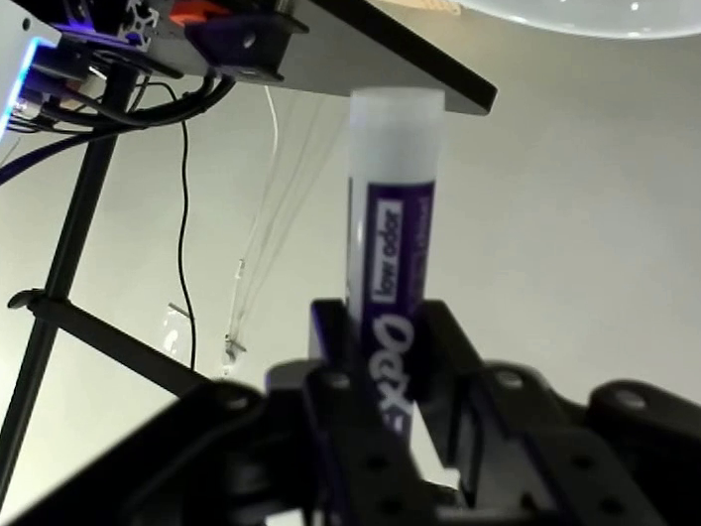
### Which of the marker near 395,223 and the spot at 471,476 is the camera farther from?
marker near 395,223

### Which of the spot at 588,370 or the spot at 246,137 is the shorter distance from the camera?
spot at 588,370

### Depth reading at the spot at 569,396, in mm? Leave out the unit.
1158

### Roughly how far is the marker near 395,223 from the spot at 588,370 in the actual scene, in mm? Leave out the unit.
1065

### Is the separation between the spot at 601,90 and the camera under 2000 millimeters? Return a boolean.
True

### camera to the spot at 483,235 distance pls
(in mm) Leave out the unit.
1307

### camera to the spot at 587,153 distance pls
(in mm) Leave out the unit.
1221

